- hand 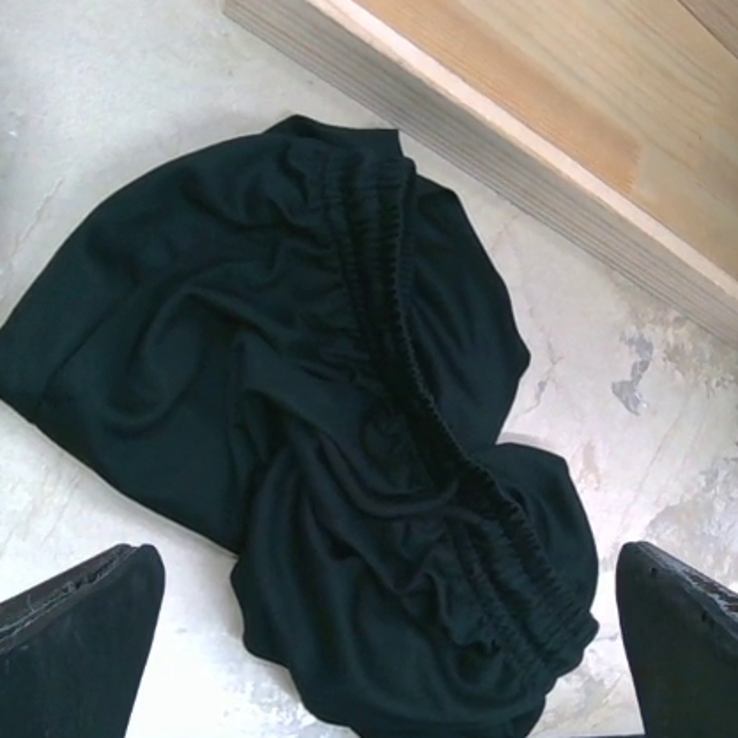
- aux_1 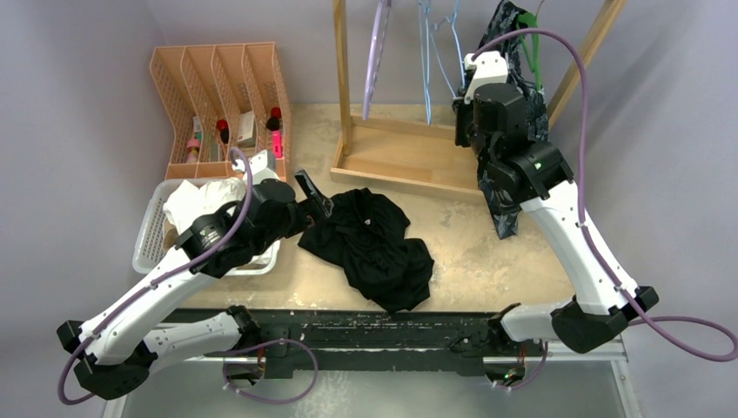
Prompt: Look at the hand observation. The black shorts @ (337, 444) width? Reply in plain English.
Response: roughly 31.0 cm

